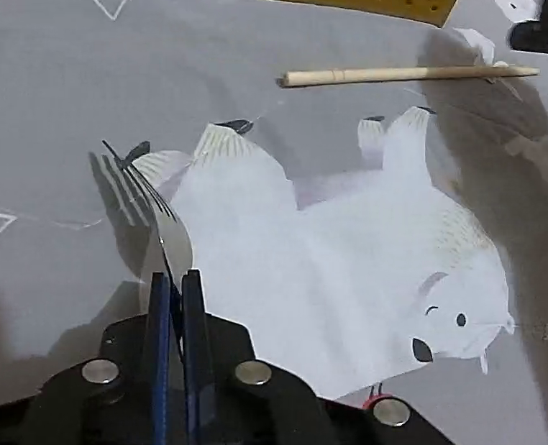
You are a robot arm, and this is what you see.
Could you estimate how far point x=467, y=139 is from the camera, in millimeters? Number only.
214

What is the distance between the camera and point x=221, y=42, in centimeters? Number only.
19.4

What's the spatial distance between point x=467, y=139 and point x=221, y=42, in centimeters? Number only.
13.4

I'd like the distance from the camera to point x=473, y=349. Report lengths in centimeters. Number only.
15.7

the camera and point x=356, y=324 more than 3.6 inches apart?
Yes.

